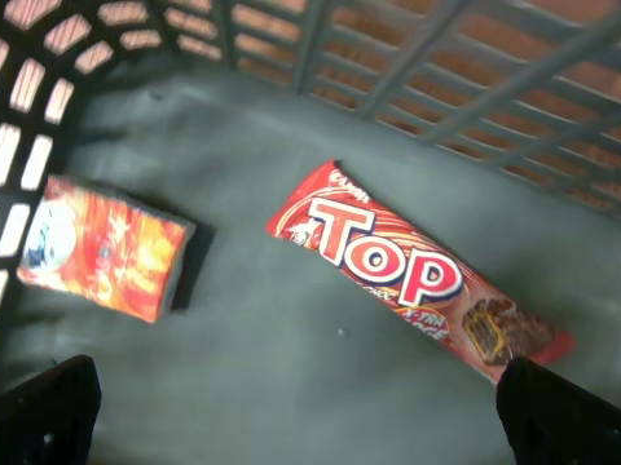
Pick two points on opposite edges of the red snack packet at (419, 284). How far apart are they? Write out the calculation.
Actual size ≈ 4.2 cm
Edges: (398, 314), (444, 251)
Size in pixels = √((444 - 398)² + (314 - 251)²) = 78 px
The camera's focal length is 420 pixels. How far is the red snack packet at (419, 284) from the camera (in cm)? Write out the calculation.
Depth = focal length × actual size / size in pixels = 420 × 4.2 / 78 = 22.6 cm
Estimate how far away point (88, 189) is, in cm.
20.7
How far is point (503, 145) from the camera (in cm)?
19.5
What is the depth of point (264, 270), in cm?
23.8
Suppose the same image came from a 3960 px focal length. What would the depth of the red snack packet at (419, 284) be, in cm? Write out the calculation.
Depth = focal length × actual size / size in pixels = 3960 × 4.2 / 78 = 213.2 cm
